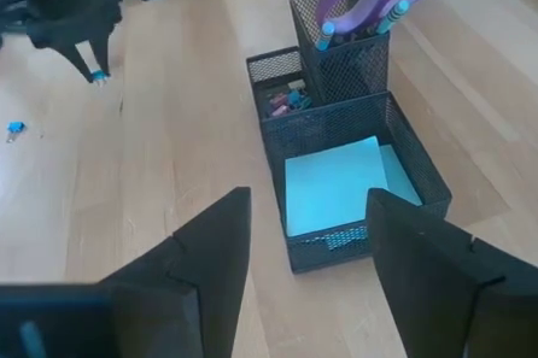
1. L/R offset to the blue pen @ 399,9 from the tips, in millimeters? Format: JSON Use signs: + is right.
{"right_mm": 56}
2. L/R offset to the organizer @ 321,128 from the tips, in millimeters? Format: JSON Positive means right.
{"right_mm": 24}
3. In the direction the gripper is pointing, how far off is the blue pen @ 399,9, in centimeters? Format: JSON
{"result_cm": 13.0}
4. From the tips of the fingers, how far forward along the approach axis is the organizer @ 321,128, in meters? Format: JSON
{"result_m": 0.198}
